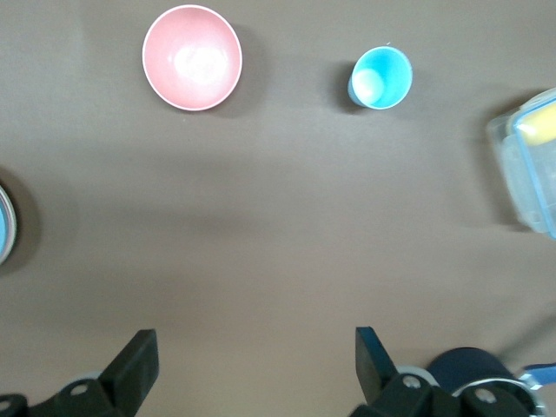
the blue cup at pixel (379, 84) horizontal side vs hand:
right
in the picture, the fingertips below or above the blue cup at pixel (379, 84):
below
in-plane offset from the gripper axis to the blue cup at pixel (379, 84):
6 in right, 8 in up
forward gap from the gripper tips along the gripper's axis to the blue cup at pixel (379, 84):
14 in
